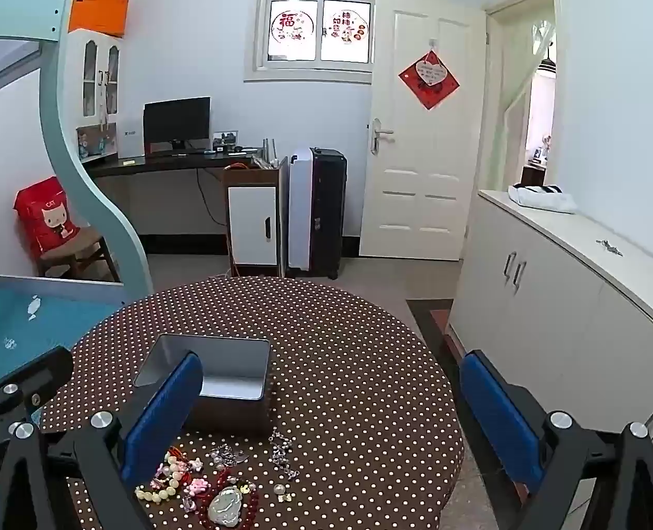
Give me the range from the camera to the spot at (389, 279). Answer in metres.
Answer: about 2.16 m
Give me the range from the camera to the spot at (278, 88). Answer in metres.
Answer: about 1.94 m
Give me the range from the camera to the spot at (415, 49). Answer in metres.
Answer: about 1.74 m
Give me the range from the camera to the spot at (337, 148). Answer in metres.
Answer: about 2.14 m
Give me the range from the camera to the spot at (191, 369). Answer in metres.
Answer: about 0.11 m
